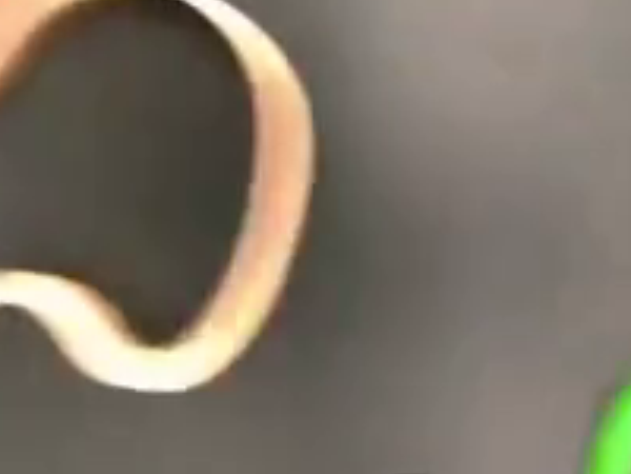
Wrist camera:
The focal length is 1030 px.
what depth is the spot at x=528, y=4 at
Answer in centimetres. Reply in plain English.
The z-distance from the camera to the spot at x=528, y=4 is 16.2 centimetres.
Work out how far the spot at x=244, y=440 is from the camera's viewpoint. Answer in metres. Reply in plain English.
From where the picture was taken, the spot at x=244, y=440 is about 0.170 metres away.
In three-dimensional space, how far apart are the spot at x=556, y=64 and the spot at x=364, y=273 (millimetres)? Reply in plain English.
In the real scene, the spot at x=556, y=64 and the spot at x=364, y=273 are separated by 45 millimetres, point to point.
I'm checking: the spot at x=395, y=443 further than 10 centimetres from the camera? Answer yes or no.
Yes
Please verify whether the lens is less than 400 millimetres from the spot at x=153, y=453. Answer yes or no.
Yes
